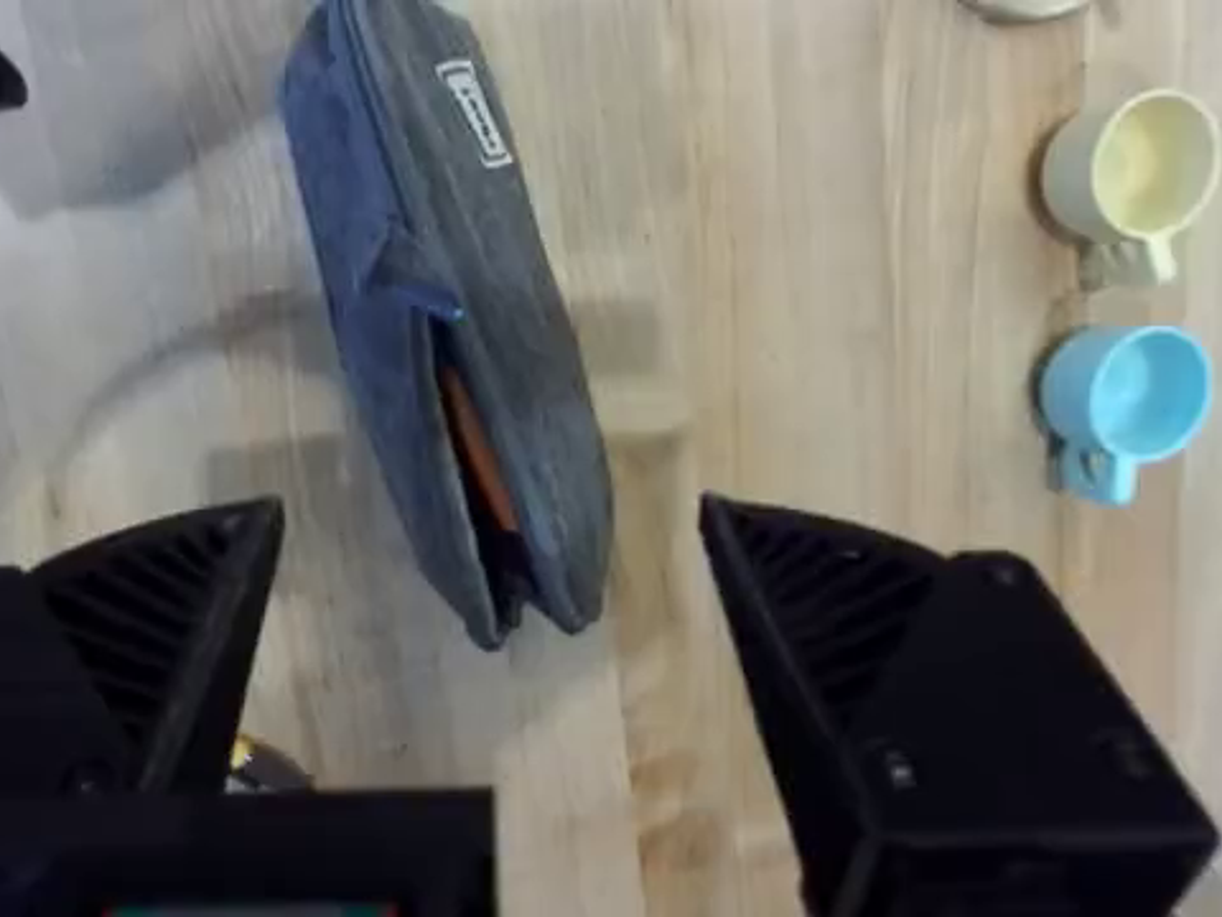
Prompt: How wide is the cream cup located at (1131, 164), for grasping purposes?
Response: About 63 mm, judging by the image.

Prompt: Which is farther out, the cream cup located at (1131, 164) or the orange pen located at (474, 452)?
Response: Farther: the cream cup

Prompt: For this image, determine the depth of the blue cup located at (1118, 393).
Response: The blue cup located at (1118, 393) sits about 394 mm away.

